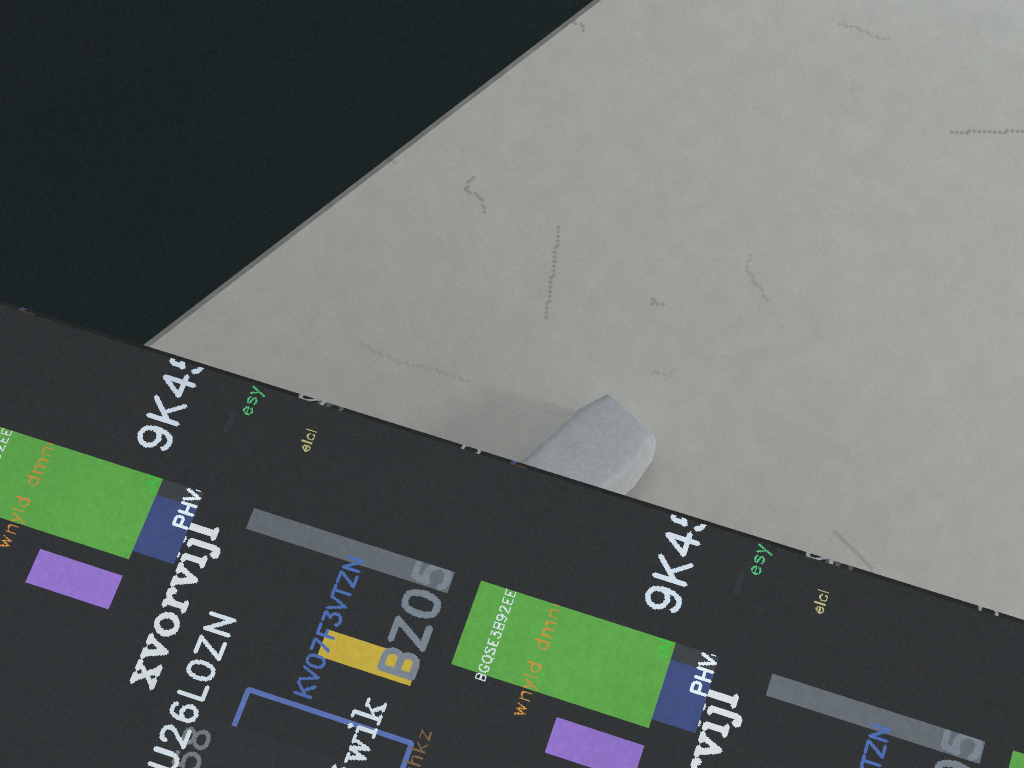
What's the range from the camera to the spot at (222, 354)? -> 0.443m
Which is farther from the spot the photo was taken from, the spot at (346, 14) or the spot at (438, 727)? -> the spot at (346, 14)
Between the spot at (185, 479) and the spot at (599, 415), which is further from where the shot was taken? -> the spot at (599, 415)
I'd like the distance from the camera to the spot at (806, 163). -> 0.461m
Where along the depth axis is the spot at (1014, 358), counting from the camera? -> 0.444m
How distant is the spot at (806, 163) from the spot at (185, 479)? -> 0.233m
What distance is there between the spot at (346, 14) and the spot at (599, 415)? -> 0.486m
